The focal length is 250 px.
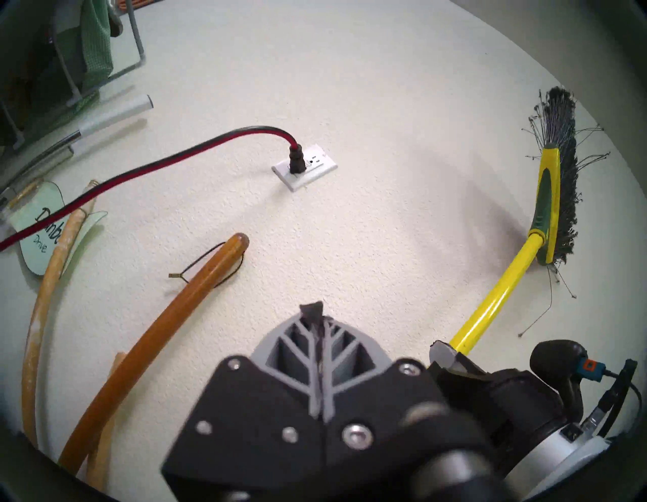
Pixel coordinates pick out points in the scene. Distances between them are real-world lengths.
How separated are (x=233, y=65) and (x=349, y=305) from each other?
0.64m

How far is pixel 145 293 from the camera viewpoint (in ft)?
1.10

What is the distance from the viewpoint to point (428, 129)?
1.909 feet

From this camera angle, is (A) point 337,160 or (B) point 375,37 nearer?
(A) point 337,160

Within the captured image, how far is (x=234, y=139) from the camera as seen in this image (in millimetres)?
468

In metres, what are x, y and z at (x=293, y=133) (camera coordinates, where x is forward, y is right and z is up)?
(0.499, -0.055, 0.242)

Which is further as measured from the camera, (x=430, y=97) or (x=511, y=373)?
(x=430, y=97)

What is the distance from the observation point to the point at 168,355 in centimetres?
31.1

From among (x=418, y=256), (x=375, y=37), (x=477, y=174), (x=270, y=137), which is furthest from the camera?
(x=375, y=37)

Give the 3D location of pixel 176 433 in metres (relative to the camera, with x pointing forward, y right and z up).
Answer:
(0.274, -0.189, -0.243)

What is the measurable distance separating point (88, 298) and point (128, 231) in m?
0.12

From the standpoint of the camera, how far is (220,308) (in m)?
0.35

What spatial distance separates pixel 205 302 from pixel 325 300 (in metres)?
0.18

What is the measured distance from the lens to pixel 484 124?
649 mm

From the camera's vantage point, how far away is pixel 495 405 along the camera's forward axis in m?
0.14

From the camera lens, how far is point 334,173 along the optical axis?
0.47 metres

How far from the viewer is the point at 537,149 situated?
2.187ft

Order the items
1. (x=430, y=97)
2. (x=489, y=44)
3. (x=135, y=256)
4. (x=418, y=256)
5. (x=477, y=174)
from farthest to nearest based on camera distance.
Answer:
(x=489, y=44) → (x=430, y=97) → (x=477, y=174) → (x=418, y=256) → (x=135, y=256)

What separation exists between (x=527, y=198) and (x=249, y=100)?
718 mm

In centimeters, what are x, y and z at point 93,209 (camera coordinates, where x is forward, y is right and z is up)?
(36.6, -39.4, 6.9)

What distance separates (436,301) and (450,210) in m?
0.20

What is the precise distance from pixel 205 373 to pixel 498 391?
33.2 centimetres
